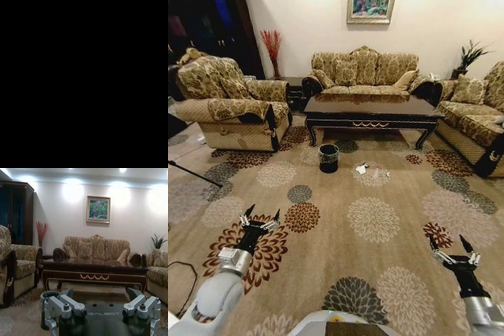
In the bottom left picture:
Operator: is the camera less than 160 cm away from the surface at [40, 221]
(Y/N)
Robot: N
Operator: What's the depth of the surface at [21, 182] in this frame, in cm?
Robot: 348.4
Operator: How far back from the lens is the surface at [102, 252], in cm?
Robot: 339.4
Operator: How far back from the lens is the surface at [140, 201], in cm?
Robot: 357.6
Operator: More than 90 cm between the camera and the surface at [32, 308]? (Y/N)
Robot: Y
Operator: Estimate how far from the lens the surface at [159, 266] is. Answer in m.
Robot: 2.192
